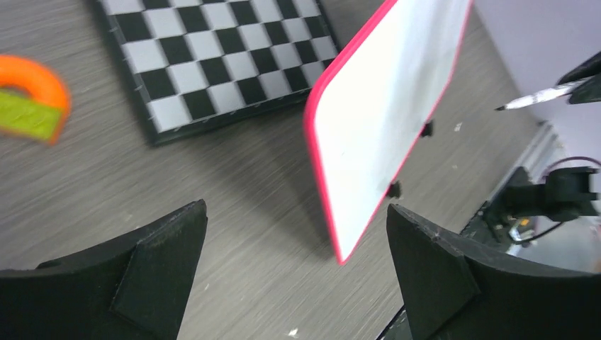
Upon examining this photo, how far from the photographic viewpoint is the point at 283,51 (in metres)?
0.434

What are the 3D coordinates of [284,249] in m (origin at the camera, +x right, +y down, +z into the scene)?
(-0.021, 0.102, 0.403)

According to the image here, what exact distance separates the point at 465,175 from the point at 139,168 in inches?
22.24

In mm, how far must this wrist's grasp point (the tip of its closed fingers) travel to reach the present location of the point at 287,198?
269

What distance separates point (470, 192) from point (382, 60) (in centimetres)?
46.0

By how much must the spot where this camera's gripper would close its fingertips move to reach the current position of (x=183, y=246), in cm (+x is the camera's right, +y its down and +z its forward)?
(-4.3, 1.1, -3.0)

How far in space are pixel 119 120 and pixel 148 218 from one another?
115 mm

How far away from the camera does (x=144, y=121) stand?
1.105 feet

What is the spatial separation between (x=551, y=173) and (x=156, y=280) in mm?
678

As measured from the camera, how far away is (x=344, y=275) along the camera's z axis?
0.436 meters

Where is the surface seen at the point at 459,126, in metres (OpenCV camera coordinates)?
(0.322, -0.092, 0.616)

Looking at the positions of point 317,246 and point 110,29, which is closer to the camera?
point 110,29

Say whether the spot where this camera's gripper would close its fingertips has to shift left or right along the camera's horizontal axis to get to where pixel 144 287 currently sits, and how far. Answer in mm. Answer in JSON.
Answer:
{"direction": "left", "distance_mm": 44}

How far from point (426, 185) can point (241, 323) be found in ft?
1.243

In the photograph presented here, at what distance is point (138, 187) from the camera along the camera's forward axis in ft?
1.110

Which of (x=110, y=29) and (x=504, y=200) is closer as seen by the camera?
(x=110, y=29)

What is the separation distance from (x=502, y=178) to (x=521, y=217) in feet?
0.284

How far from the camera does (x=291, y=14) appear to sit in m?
0.453

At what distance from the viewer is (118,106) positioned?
1.125 ft

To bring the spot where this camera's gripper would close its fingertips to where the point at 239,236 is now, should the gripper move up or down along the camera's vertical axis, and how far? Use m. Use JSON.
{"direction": "down", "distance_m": 0.062}

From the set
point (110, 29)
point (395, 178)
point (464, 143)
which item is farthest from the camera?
point (464, 143)

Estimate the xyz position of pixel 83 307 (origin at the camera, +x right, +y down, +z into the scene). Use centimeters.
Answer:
(-4.7, 2.9, 6.5)

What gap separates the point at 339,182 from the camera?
27.0 cm

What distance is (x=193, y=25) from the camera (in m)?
0.381

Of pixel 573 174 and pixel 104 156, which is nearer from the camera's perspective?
pixel 104 156

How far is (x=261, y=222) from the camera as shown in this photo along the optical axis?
1.296 ft

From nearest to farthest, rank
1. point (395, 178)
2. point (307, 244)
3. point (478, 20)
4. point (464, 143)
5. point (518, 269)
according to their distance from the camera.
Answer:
point (518, 269)
point (307, 244)
point (395, 178)
point (464, 143)
point (478, 20)
